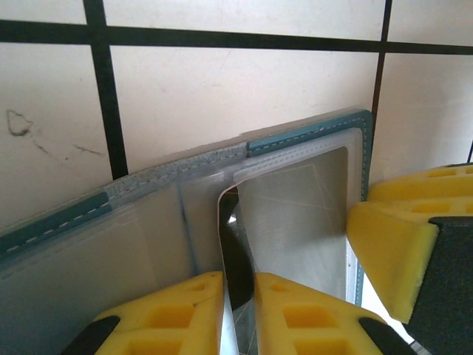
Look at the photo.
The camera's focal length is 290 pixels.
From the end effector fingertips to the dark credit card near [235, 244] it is 1.3 centimeters.
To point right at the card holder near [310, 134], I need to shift 2.5 centimeters right and 4.1 centimeters up.
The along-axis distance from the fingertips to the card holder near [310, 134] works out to 3.0 centimeters.
